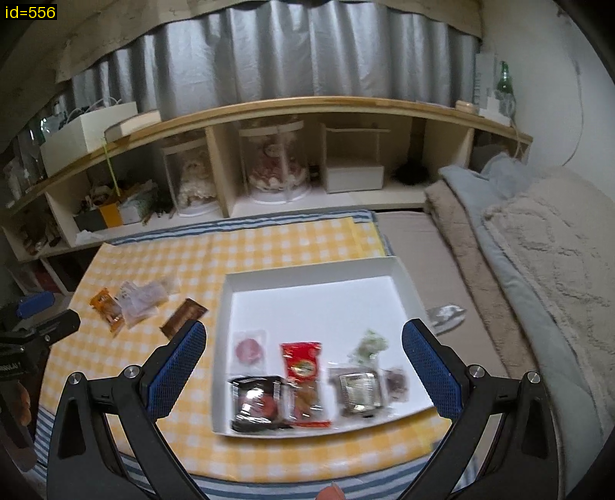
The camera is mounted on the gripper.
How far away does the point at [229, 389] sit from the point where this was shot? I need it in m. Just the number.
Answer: 0.292
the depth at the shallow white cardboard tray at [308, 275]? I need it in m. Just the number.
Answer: 0.420
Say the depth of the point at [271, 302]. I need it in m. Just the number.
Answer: 0.408
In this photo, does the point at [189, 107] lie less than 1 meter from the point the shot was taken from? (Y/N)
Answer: Y
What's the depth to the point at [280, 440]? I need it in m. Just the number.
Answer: 0.236
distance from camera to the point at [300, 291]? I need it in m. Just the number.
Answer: 0.424
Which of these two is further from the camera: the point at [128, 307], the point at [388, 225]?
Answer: point at [388, 225]
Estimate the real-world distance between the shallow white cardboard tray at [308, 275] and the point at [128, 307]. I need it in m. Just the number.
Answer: 0.356
